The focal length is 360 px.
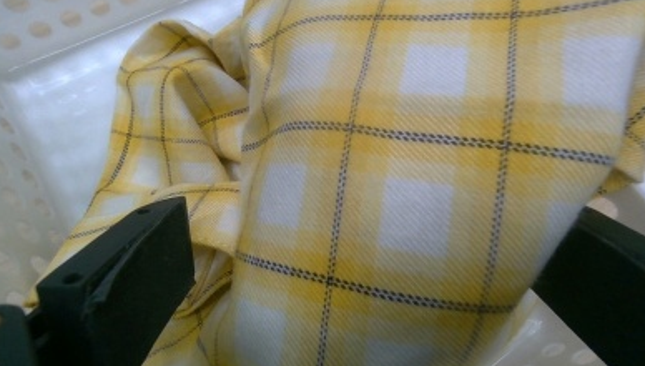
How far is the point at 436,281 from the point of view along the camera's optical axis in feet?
0.22

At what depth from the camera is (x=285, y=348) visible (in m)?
0.07

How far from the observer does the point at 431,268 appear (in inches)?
2.67

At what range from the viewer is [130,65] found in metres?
0.16

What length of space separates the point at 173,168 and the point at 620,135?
13.6 centimetres

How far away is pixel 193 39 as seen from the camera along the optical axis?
0.16 m

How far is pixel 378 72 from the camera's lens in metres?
0.08

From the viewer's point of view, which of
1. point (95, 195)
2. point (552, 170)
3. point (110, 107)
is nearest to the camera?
point (552, 170)

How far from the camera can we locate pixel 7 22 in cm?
16.0

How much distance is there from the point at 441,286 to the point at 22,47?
0.693 feet

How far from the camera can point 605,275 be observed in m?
0.07

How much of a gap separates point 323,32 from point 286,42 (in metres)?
0.01

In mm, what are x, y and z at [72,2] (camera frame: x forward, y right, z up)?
(169, -118, 85)

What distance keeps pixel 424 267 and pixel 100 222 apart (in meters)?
0.10

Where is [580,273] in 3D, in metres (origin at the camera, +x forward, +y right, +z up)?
(0.072, 0.052, -0.018)

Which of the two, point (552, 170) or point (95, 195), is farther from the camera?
point (95, 195)

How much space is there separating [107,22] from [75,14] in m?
0.01

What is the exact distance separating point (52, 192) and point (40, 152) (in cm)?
2.2

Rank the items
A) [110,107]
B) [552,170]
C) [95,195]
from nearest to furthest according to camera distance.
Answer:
1. [552,170]
2. [95,195]
3. [110,107]

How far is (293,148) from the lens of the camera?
3.12 inches

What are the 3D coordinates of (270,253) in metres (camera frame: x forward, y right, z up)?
(0.077, -0.011, -0.015)

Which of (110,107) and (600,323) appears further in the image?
(110,107)

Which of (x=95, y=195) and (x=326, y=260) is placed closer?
(x=326, y=260)
